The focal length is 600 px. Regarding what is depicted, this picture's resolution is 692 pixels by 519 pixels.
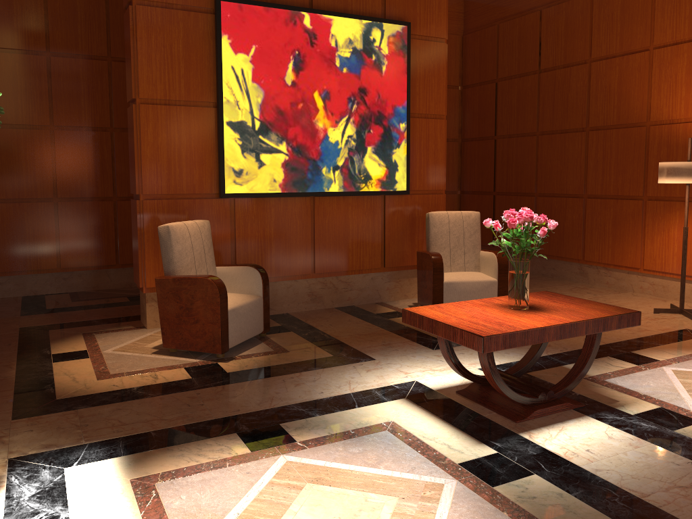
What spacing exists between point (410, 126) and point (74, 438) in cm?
438

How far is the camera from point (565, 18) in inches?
290

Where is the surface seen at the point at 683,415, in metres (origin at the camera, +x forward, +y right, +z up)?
(3.28, 1.85, -0.99)

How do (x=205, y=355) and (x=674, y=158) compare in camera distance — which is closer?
(x=205, y=355)

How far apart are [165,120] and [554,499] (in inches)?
162

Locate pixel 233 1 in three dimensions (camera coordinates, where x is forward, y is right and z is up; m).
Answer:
(5.20, -0.98, 2.03)

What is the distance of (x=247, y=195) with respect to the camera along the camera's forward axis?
17.8 ft

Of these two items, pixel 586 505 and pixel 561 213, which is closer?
pixel 586 505

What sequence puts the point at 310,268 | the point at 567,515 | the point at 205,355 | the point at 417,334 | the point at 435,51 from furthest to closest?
the point at 435,51 > the point at 310,268 > the point at 417,334 > the point at 205,355 > the point at 567,515

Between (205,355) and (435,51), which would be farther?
(435,51)

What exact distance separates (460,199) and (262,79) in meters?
4.81

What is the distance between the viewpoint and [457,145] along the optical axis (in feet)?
30.3

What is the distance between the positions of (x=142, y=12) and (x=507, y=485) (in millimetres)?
4443

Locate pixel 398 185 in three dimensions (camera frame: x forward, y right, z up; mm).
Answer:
(6154, 538, 514)

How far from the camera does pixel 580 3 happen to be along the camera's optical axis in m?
7.17

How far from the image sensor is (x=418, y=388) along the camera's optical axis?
12.2 feet

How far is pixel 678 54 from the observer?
613 cm

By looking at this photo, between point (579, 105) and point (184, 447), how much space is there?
6.21 m

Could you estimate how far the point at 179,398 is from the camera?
3.57 metres

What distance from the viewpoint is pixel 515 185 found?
326 inches

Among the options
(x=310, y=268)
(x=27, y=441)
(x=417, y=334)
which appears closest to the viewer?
(x=27, y=441)

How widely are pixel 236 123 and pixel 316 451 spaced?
3290 millimetres

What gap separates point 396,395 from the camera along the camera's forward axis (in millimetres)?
3597
